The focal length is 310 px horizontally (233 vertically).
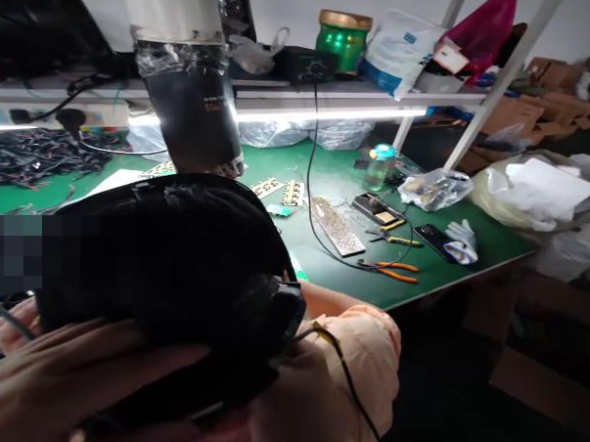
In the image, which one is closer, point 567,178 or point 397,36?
point 397,36

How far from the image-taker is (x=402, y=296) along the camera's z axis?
739mm

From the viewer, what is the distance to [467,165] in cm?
217.1

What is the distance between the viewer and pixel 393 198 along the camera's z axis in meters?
1.073

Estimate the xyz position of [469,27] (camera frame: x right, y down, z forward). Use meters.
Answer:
(0.493, -0.733, 0.694)

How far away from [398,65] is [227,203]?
0.642 metres

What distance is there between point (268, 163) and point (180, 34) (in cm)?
85.3

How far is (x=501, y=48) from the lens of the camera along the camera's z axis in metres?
0.689

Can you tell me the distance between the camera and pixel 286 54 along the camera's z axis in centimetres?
58.3

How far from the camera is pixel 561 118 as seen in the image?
9.825 feet

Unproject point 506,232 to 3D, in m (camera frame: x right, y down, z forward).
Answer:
(0.725, 0.059, 0.980)

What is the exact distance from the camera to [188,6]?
35.2cm

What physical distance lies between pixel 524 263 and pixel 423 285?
1.245 m

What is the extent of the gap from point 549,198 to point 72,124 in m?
1.145

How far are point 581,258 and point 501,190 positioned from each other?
2.970ft

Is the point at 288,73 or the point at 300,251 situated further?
the point at 300,251

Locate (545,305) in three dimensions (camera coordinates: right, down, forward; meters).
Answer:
(1.216, 0.555, 1.436)

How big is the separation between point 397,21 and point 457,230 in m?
0.780

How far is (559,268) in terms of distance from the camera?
1328mm

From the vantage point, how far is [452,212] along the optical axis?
1013 millimetres
